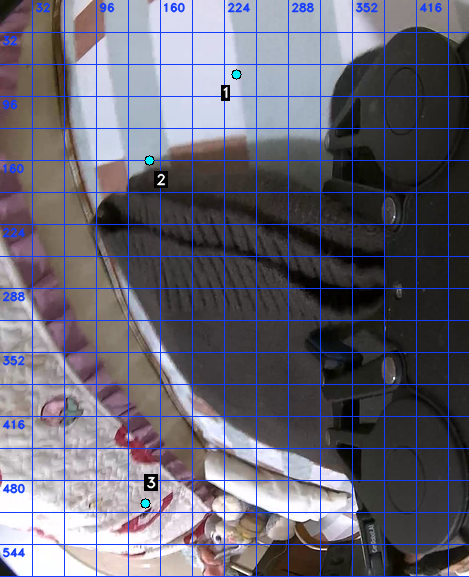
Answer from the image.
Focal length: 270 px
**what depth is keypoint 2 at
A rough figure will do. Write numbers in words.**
twenty centimetres

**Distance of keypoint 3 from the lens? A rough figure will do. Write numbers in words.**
forty-eight centimetres

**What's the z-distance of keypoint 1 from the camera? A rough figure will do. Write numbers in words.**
thirteen centimetres

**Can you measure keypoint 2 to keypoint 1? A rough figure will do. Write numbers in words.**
eleven centimetres

